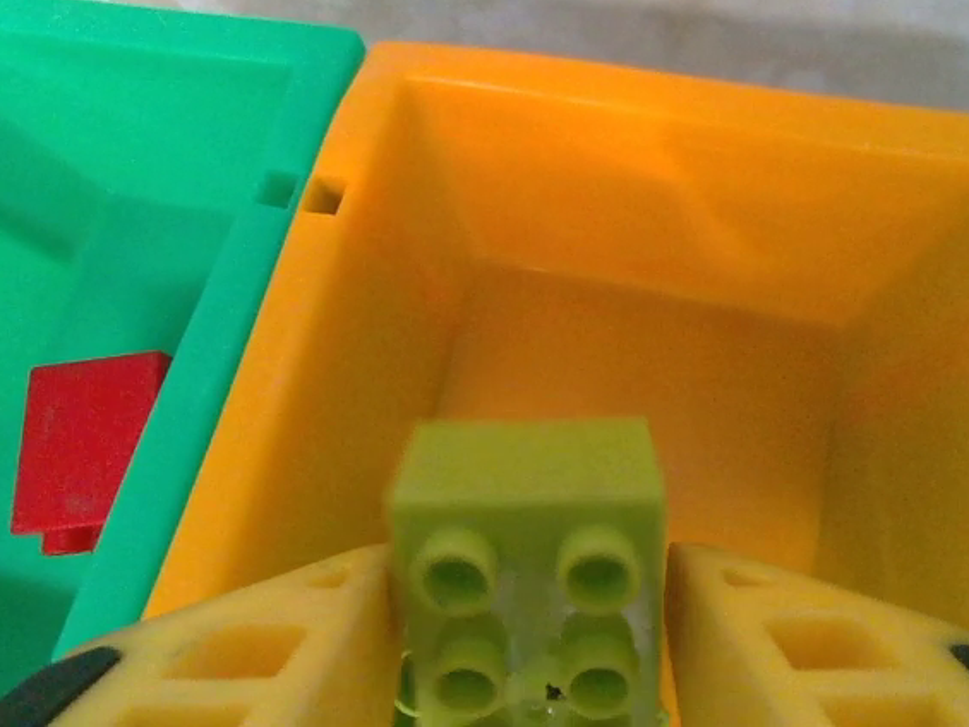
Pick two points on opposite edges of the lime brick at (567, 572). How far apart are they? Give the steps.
Real span ≈ 3.2 cm
Edge pixels: (393, 572), (664, 572)
Apparent span = 664 − 393 = 271 px
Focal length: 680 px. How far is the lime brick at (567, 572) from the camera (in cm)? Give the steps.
Distance = focal length × real span ÷ apparent span = 680 × 3.2 ÷ 271 = 8.0 cm
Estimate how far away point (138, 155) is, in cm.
17.2
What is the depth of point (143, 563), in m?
0.096
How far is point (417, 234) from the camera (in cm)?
13.6
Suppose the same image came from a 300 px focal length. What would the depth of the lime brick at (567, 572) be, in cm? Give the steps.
Distance = focal length × real span ÷ apparent span = 300 × 3.2 ÷ 271 = 3.5 cm
